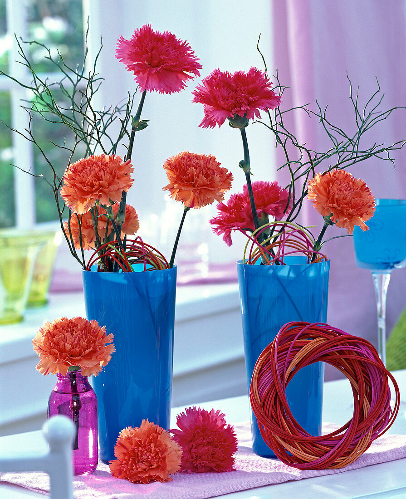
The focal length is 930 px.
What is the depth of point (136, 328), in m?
0.833
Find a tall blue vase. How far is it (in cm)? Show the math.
Pixel: (268, 318)
Edge pixels: (274, 455), (285, 258)
Apparent size = sqrt((285 - 274)^2 + (455 - 258)^2) = 197 px
Actual size ≈ 18.3 cm
Depth = focal length * actual size / apparent size = 930 * 18.3 / 197 = 86.4 cm
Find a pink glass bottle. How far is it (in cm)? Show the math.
Pixel: (81, 417)
Edge pixels: (68, 372), (90, 472)
Apparent size = sqrt((90 - 68)^2 + (472 - 372)^2) = 102 px
Actual size ≈ 9.0 cm
Depth = focal length * actual size / apparent size = 930 * 9.0 / 102 = 82.1 cm
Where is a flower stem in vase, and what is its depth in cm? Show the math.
Pixel: (129, 156)
Edge pixels: (119, 231), (144, 90)
Apparent size = sqrt((144 - 119)^2 + (231 - 90)^2) = 143 px
Actual size ≈ 12.9 cm
Depth = focal length * actual size / apparent size = 930 * 12.9 / 143 = 83.9 cm
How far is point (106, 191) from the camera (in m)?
0.772
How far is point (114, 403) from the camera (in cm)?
84.3
